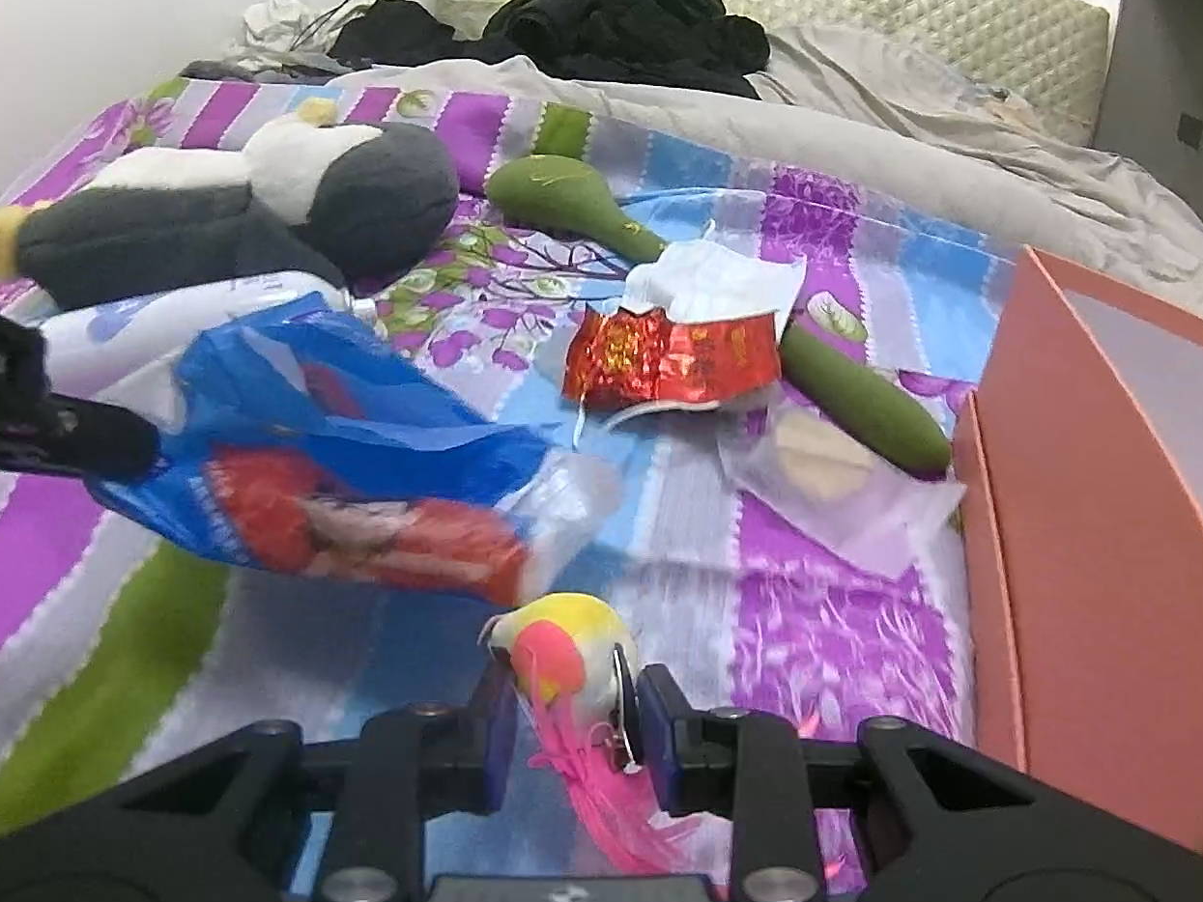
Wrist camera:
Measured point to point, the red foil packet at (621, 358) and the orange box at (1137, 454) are 23.6 centimetres apart.
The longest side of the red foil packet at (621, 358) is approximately 10.0 centimetres.
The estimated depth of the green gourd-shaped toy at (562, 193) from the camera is 52.3 centimetres.
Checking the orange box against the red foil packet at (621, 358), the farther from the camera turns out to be the red foil packet.
